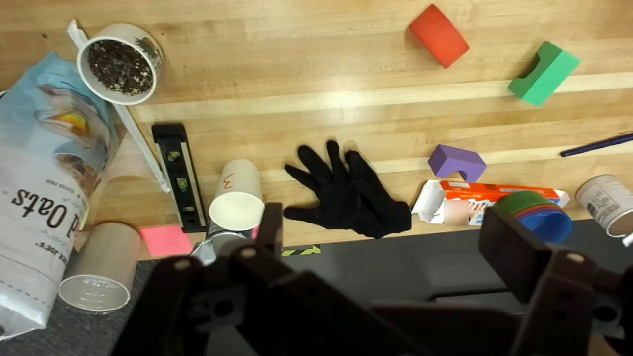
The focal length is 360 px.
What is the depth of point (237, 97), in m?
0.501
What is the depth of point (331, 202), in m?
0.601
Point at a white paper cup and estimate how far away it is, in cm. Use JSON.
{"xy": [236, 208], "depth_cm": 51.3}
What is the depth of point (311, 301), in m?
0.085
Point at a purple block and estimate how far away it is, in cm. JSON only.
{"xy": [451, 159], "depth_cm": 56.6}
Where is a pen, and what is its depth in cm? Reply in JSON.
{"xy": [576, 150], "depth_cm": 63.1}
